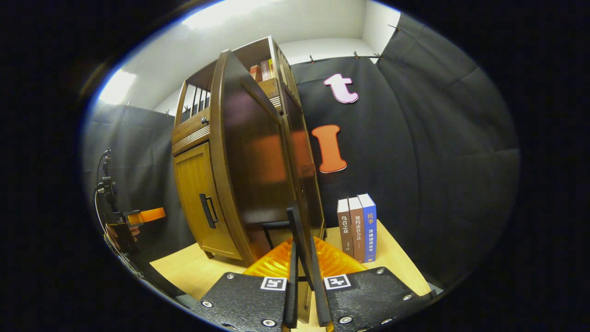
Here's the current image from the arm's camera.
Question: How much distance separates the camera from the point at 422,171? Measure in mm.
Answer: roughly 679mm

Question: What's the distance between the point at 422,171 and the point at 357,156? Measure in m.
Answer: roughly 0.471m

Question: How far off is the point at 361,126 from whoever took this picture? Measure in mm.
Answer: roughly 826mm

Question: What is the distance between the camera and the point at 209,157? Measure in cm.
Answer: roughly 45.7cm

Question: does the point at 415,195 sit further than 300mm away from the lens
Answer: yes

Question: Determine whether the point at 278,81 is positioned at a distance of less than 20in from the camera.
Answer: yes

